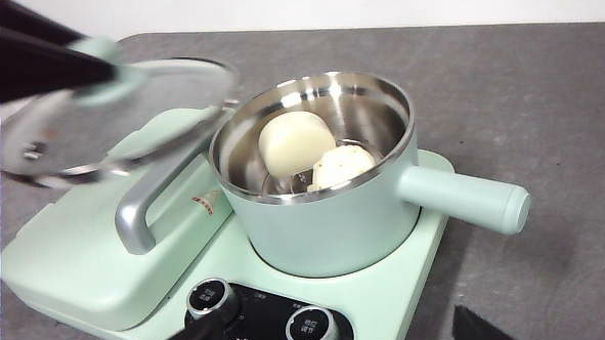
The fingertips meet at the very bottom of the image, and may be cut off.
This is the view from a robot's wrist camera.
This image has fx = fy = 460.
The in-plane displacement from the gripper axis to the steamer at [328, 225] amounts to 0.2 in to the left and 1.9 in down.
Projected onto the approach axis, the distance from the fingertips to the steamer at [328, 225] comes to 7.2 in.
